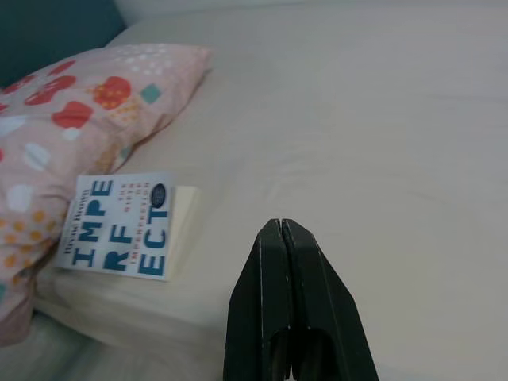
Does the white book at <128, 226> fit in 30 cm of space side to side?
Yep

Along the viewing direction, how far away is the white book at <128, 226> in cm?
45.3 cm.

